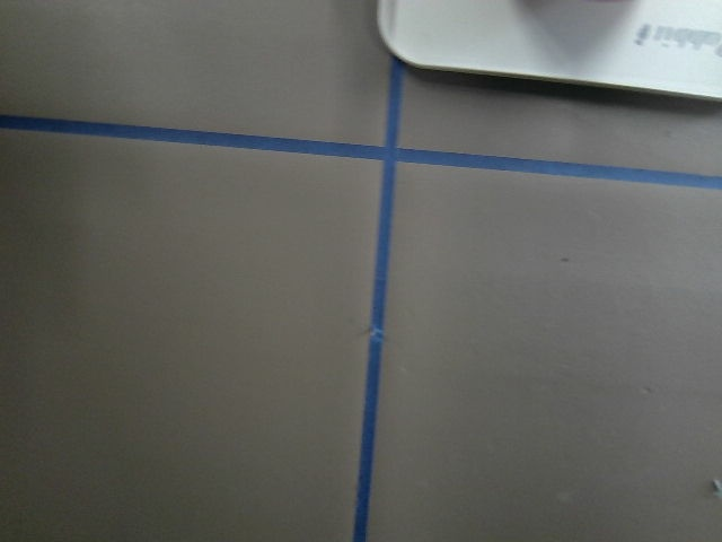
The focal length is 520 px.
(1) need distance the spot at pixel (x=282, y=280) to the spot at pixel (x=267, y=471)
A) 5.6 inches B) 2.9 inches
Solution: A
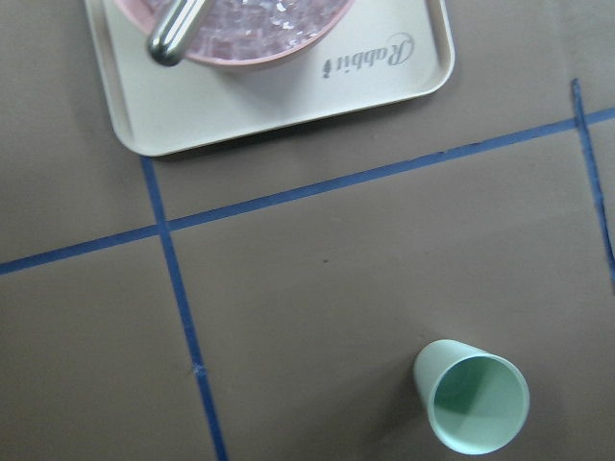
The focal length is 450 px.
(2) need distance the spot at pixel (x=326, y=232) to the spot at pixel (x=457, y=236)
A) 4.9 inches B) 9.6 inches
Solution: A
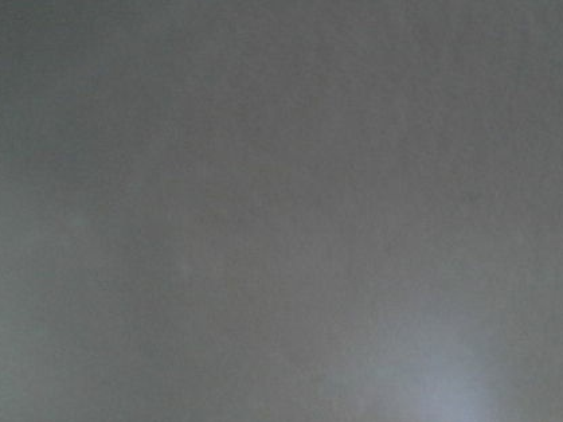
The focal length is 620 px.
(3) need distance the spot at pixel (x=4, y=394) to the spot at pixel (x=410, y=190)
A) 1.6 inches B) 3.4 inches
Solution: B
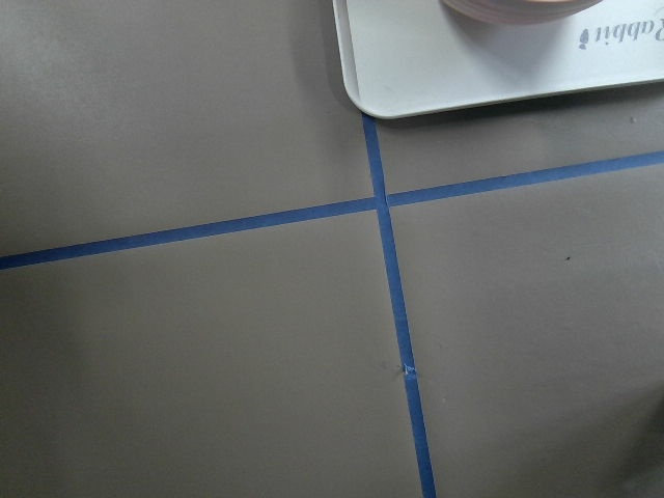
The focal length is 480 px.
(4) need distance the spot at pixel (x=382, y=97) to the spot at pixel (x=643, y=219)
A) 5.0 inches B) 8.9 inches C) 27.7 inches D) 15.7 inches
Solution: B
